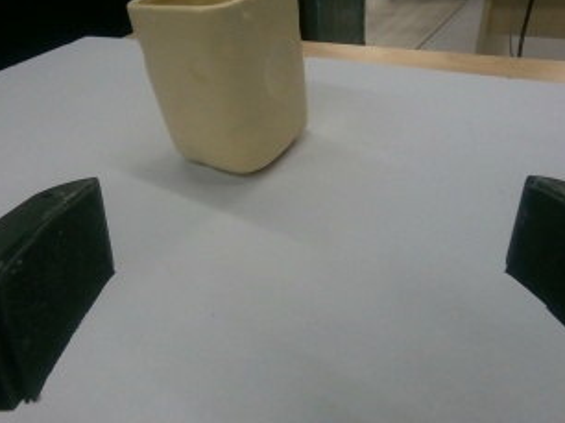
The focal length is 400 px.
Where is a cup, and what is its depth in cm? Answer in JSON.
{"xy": [216, 26], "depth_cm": 21.0}
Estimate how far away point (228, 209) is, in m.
0.250
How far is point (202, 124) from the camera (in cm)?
25.6
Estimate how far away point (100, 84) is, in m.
0.471
